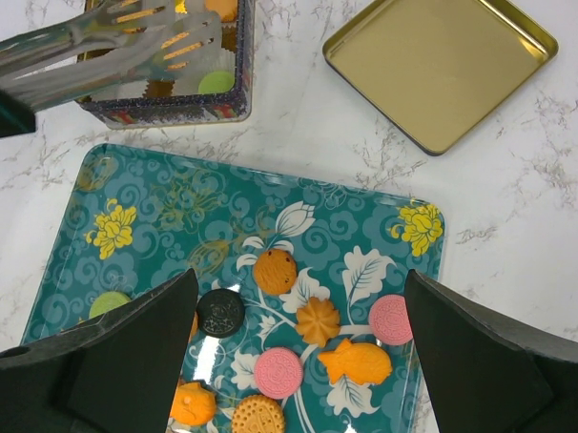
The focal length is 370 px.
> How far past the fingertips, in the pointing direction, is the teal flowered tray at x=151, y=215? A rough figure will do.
~182 millimetres
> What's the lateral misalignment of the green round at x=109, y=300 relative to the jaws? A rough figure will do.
left: 189 millimetres
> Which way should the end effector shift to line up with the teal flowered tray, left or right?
left
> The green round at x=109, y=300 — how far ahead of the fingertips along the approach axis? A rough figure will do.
~104 millimetres
